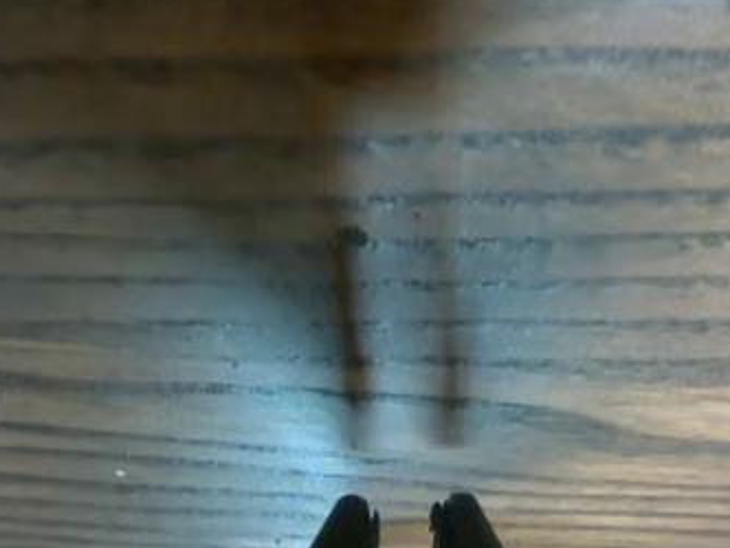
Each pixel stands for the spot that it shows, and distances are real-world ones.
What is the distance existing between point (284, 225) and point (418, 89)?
2.1 cm

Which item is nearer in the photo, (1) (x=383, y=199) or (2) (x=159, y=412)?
(1) (x=383, y=199)

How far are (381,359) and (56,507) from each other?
58 mm

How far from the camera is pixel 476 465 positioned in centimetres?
10.4

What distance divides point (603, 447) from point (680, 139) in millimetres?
51

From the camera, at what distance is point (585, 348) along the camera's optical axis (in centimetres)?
8.9

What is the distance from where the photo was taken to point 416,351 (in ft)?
0.29

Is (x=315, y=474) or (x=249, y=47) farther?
(x=315, y=474)

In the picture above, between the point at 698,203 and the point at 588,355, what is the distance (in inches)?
0.96

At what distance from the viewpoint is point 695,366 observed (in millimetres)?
92

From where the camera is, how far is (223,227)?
7.6 cm

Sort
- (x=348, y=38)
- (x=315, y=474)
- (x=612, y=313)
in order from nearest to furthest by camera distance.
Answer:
(x=348, y=38)
(x=612, y=313)
(x=315, y=474)

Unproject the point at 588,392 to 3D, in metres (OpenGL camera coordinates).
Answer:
(0.030, -0.016, -0.094)

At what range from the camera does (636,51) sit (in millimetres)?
64

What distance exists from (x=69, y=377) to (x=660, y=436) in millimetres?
81

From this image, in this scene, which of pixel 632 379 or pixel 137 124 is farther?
pixel 632 379

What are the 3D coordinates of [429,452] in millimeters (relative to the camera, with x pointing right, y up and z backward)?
(9, -26, -102)

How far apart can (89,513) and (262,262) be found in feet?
0.19

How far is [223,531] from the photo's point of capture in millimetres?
115

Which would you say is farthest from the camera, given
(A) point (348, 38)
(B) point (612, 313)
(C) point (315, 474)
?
(C) point (315, 474)

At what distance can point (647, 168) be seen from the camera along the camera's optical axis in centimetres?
7.2

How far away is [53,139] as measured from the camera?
0.07 meters

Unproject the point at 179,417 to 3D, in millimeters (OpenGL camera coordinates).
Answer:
(-25, -19, -96)
